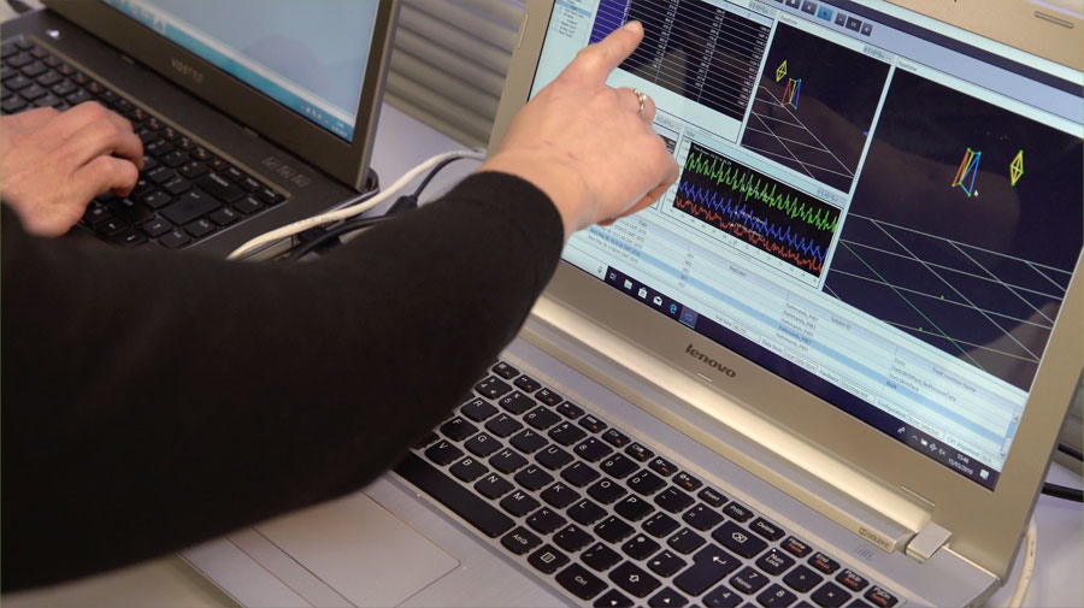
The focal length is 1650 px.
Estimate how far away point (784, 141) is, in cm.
105.0
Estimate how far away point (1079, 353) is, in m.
0.959
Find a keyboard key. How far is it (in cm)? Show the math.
Position in the image: (454, 496)
Endpoints: (401, 461), (506, 531)
Size in pixels = √((506 - 401)² + (531 - 461)²) = 126 px
Real size ≈ 8.0 cm
Depth = focal length × real size / size in pixels = 1650 × 8.0 / 126 = 104.8 cm
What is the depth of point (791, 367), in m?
1.081
